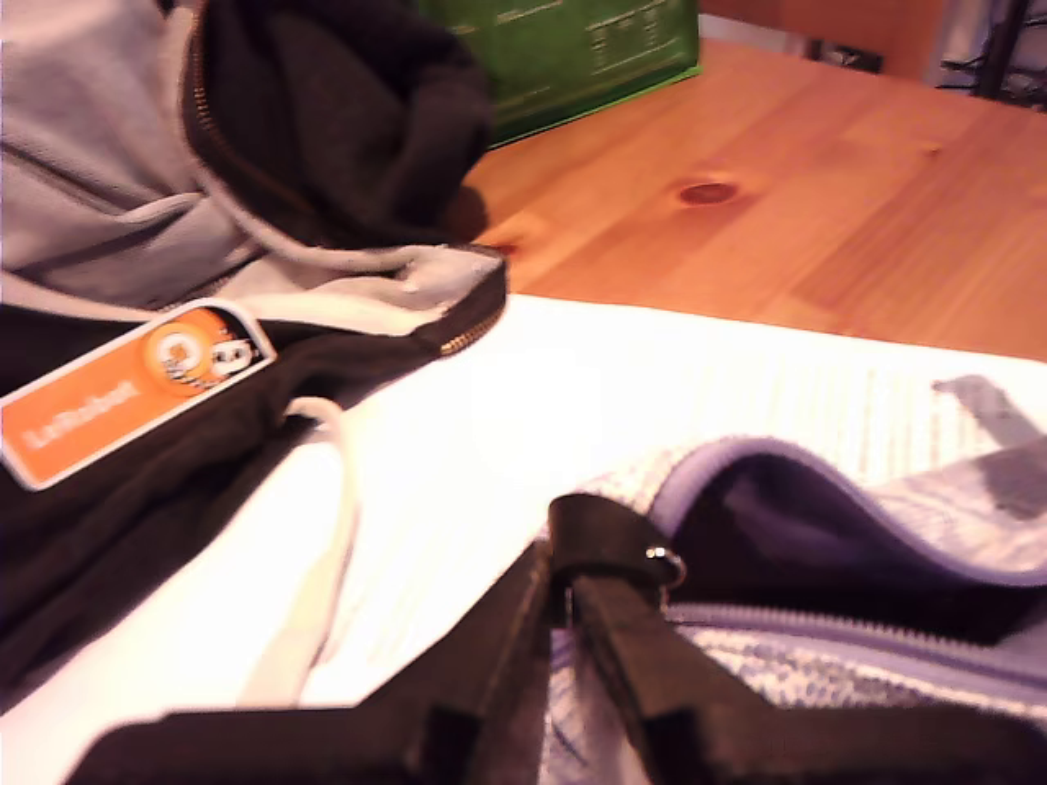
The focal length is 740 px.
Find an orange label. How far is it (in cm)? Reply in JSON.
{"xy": [138, 393], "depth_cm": 28.8}
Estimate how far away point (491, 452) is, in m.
0.266
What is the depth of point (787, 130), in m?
0.401
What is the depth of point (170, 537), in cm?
24.3
